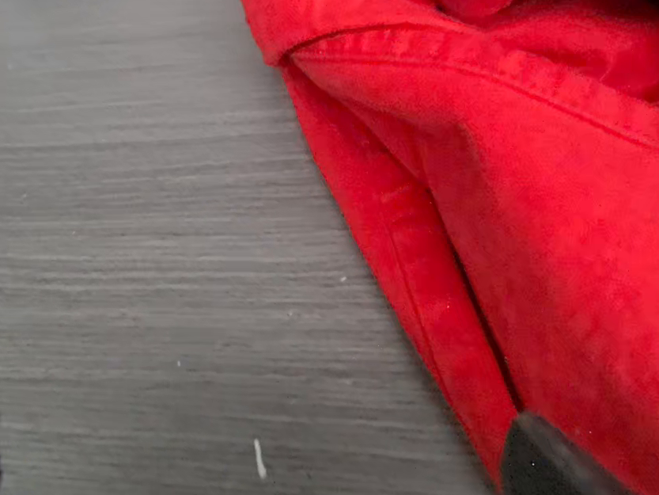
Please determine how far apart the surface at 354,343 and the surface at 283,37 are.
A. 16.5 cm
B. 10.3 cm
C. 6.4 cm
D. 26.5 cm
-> B. 10.3 cm
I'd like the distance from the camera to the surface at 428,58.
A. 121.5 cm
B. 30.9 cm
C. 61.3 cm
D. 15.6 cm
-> D. 15.6 cm
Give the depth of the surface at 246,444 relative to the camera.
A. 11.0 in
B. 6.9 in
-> B. 6.9 in
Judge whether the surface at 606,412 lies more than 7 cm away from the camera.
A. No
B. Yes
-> B. Yes
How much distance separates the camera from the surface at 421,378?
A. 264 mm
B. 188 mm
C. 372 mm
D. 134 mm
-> B. 188 mm
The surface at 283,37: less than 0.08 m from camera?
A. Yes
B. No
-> B. No
